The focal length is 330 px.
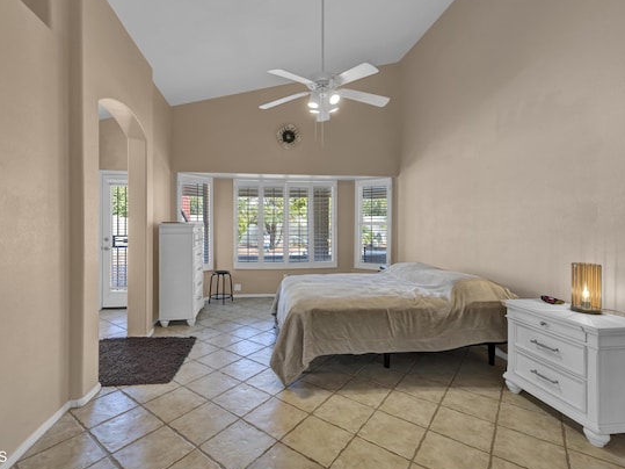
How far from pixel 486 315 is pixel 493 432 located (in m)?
1.06

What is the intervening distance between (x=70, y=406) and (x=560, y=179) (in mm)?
4155

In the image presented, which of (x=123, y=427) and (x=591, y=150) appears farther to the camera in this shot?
(x=591, y=150)

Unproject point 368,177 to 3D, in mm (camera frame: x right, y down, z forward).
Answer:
(930, -980, 5659)

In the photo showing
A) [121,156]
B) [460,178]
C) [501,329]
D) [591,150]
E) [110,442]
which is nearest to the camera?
[110,442]

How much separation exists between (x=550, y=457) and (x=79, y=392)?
3073 mm

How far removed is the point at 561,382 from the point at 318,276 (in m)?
2.45

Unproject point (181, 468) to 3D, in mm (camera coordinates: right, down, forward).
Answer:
(-719, 1273, 1771)

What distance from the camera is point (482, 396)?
2.69m

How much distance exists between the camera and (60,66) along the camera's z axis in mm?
2167

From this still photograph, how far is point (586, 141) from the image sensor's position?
259 cm

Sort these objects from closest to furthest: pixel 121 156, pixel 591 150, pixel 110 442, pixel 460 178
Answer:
pixel 110 442 < pixel 591 150 < pixel 460 178 < pixel 121 156

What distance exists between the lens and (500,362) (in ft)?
11.0

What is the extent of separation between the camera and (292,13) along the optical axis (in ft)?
11.0

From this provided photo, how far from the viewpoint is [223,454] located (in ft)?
6.21

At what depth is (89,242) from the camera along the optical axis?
2.37m

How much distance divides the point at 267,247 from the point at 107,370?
11.2 feet

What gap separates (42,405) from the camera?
200cm

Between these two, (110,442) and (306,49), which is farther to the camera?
(306,49)

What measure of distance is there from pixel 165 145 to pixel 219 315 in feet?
8.42

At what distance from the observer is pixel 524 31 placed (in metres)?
3.14

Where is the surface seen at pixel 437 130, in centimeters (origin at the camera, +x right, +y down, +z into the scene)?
(167, -140, 452)
